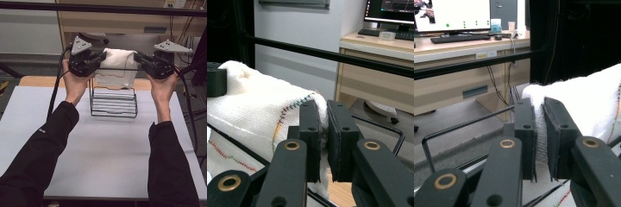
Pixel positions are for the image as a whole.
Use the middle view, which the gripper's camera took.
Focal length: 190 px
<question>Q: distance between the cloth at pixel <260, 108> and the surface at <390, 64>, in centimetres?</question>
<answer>88.8 cm</answer>
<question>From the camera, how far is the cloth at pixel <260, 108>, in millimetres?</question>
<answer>133 mm</answer>
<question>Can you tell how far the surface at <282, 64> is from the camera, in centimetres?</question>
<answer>169.0 cm</answer>
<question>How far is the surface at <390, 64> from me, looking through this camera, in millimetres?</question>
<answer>897 mm</answer>
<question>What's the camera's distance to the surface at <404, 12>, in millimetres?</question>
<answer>1386 mm</answer>
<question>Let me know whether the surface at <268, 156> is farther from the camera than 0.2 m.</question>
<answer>No</answer>
